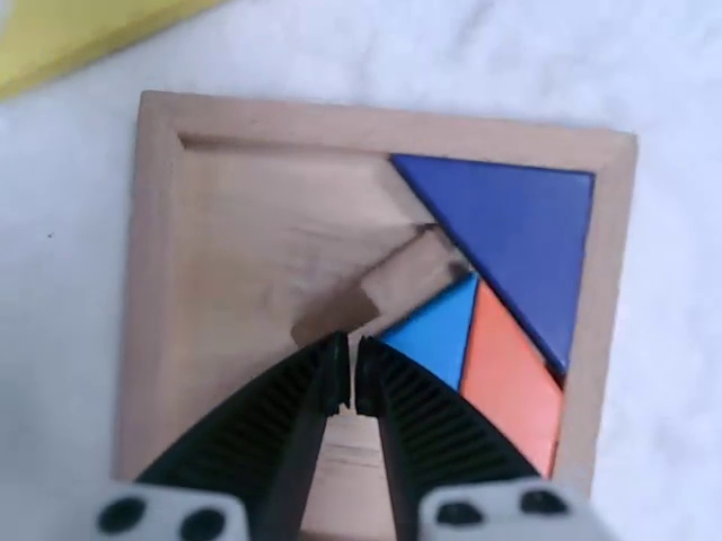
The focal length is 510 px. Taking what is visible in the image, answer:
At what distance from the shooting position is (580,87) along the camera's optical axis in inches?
4.87

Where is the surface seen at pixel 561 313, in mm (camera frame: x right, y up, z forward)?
(45, -10, 121)

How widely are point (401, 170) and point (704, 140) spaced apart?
0.074m

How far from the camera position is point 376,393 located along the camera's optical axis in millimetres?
110

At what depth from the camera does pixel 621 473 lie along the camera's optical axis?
0.425ft

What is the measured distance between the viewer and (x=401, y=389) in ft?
0.346

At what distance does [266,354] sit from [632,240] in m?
0.095

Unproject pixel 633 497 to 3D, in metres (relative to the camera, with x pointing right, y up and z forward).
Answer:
(0.066, -0.058, 0.130)

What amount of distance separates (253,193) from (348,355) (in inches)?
1.85

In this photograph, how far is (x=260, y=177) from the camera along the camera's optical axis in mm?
126

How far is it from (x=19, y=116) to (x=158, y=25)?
4.3 centimetres

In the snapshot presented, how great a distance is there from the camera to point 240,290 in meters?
0.129

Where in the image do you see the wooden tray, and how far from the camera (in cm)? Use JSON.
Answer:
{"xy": [152, 283], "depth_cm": 12.8}

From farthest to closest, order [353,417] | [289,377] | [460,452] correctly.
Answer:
1. [353,417]
2. [289,377]
3. [460,452]

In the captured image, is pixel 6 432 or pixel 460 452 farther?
pixel 6 432

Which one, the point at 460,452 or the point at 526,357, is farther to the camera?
the point at 526,357

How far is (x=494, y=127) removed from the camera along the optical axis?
0.119 m

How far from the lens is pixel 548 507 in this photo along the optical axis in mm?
74
